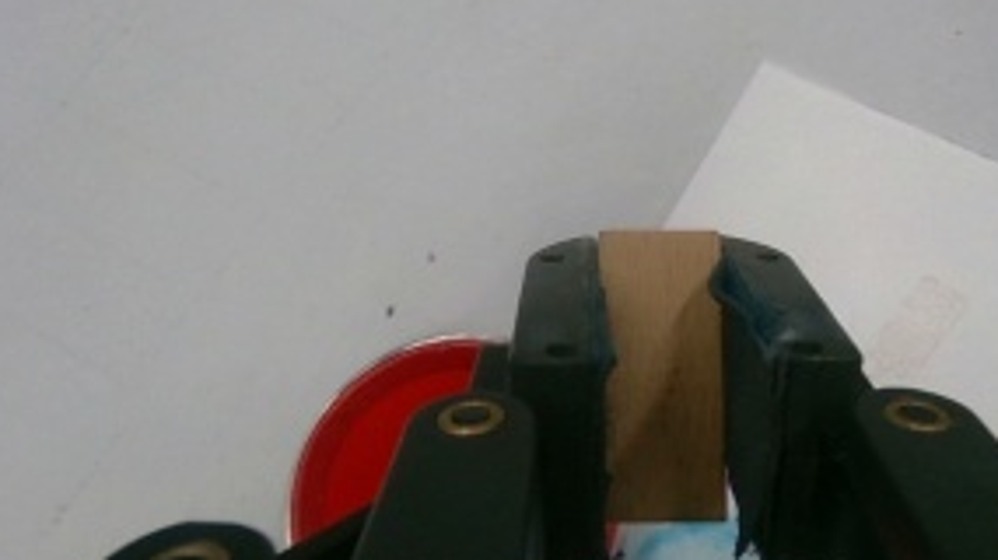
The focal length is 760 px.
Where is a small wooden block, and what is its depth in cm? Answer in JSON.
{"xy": [667, 467], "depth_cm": 10.2}
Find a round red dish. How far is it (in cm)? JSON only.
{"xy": [425, 372], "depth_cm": 18.2}
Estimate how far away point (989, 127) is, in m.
0.20
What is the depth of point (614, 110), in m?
0.21
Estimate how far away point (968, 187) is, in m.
0.20
